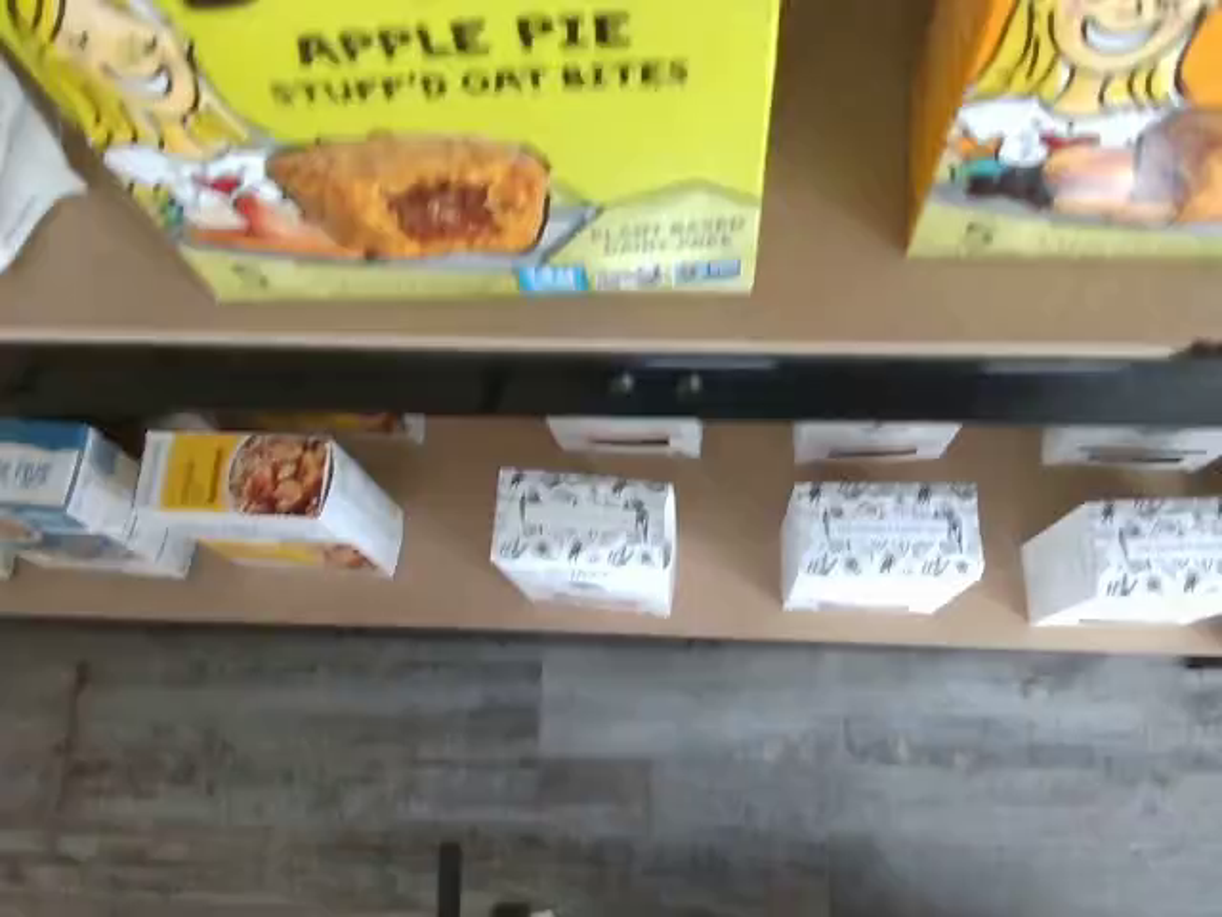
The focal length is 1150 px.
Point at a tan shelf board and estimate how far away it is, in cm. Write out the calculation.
Position in the image: (447, 583)
Endpoints: (610, 632), (616, 458)
Apparent span = √((616 - 610)² + (632 - 458)²) = 174 px
Actual span ≈ 15.2 cm
Distance = focal length · actual span / apparent span = 1150 · 15.2 / 174 = 100.5 cm
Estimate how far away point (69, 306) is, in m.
0.340
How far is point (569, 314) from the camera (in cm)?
32.6
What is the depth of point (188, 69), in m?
0.235
